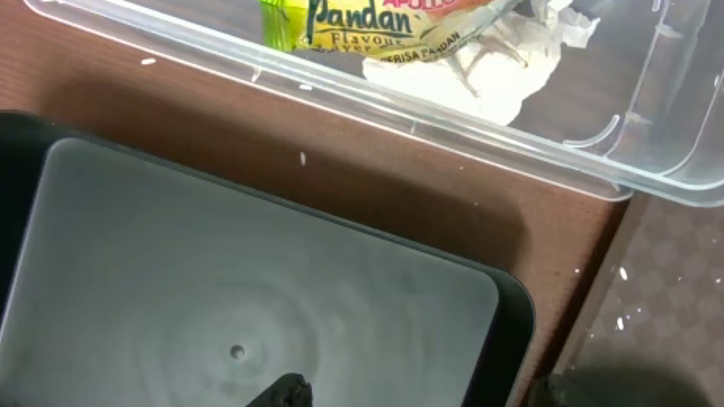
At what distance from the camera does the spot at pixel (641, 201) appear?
252 mm
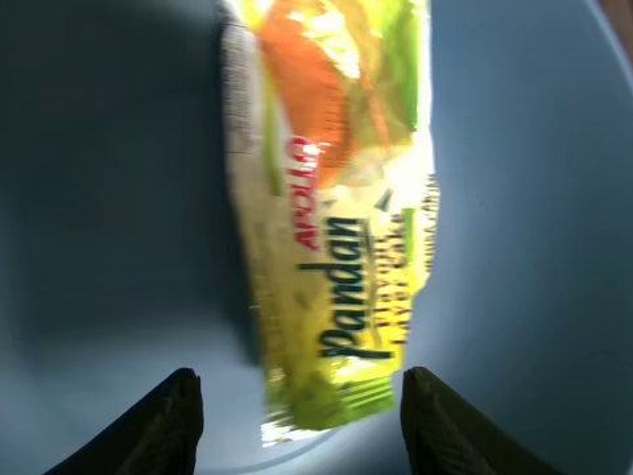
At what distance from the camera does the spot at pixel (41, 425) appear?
118 mm
